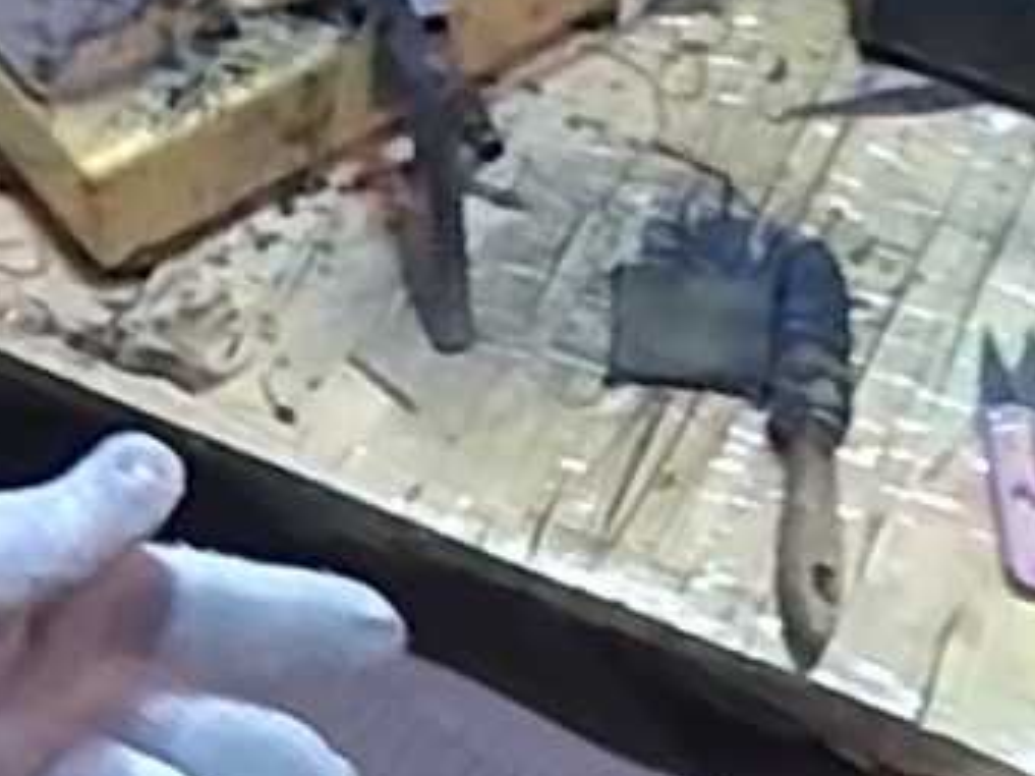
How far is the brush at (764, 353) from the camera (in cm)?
60.9
